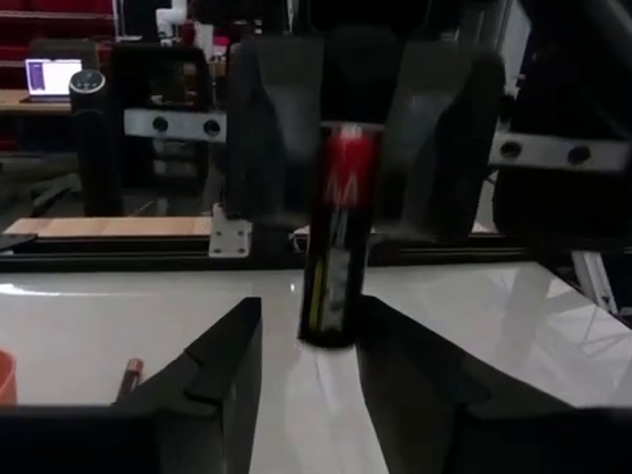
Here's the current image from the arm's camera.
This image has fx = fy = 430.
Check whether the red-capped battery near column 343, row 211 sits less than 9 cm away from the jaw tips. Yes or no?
Yes
